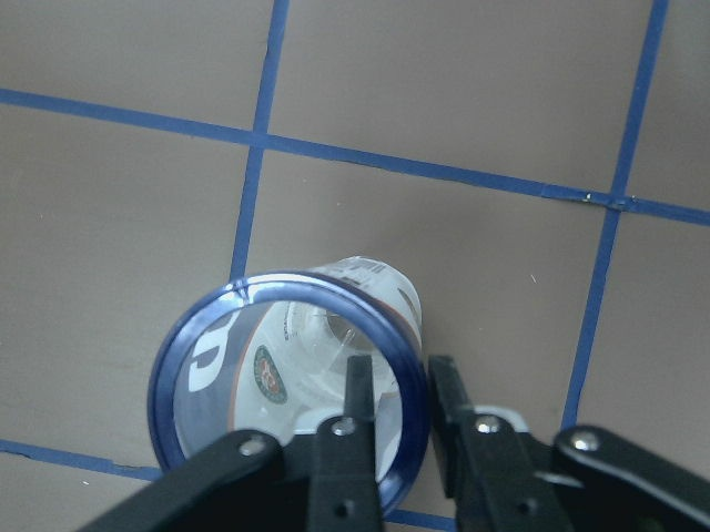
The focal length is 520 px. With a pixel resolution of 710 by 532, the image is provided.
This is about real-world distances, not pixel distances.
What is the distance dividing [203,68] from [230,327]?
0.230 meters

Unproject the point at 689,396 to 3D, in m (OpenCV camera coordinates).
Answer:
(0.221, 0.090, 0.352)

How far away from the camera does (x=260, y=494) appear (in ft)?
0.352

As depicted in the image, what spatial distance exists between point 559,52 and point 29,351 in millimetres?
411

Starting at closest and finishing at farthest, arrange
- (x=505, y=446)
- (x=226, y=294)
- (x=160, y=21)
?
(x=505, y=446)
(x=226, y=294)
(x=160, y=21)

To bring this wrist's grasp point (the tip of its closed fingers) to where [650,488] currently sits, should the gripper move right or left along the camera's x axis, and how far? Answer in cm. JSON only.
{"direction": "right", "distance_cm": 4.3}

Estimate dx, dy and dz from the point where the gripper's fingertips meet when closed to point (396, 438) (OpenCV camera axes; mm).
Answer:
(-1, 15, 1)

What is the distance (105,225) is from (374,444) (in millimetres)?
304

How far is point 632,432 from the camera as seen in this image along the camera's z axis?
0.353 meters

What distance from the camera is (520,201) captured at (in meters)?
0.347

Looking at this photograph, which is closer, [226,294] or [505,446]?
[505,446]

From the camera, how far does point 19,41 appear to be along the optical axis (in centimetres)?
34.4

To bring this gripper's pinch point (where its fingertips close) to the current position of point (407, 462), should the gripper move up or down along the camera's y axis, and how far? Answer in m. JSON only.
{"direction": "down", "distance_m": 0.022}

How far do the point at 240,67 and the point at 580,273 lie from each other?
266 mm

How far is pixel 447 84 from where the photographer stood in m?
0.343

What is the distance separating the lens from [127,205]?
1.144 feet

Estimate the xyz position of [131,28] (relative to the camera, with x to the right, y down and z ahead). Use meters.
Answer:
(-0.155, -0.157, 0.343)

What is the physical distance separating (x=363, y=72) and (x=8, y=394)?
1.072 ft

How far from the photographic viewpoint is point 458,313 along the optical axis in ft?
1.149

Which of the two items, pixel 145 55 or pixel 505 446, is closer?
pixel 505 446

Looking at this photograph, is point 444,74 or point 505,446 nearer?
point 505,446

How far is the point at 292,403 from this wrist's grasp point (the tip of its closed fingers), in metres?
0.050

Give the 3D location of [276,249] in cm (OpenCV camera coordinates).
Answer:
(-5.9, -1.0, 34.9)

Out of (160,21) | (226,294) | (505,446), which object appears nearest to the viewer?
(505,446)

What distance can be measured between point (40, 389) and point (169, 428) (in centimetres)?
25.2

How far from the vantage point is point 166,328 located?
35.2cm

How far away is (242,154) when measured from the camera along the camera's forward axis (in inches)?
13.64
